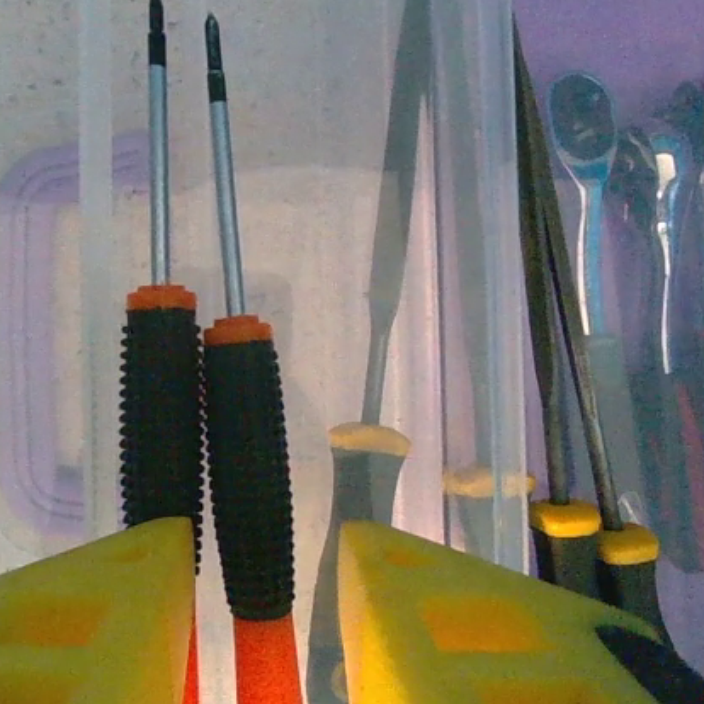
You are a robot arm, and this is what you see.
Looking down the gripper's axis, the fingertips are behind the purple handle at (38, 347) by 11.8 centimeters.
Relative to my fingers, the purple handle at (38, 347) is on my left.
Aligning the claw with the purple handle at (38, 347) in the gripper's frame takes 7.5 centimeters left and 3.6 centimeters down.
